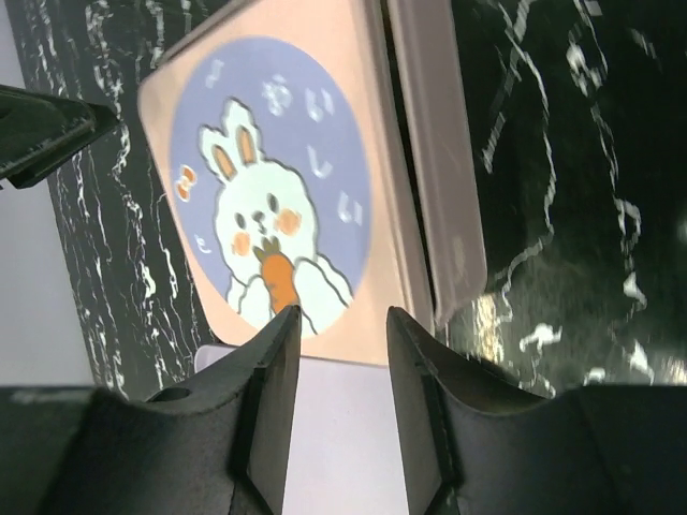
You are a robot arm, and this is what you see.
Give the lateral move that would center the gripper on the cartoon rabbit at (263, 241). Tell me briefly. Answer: Around 1.8 inches to the left.
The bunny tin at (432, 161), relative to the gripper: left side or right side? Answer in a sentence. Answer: Pretty sure it's right.
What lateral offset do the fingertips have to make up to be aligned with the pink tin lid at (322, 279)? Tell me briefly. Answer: Looks like 0.4 inches to the left.
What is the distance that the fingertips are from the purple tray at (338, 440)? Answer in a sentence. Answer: It measures 8.3 inches.
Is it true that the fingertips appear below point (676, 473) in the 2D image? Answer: No.
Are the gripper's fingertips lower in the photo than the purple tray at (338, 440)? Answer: No.
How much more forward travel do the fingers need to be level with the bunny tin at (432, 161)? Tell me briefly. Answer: Roughly 2.7 inches.
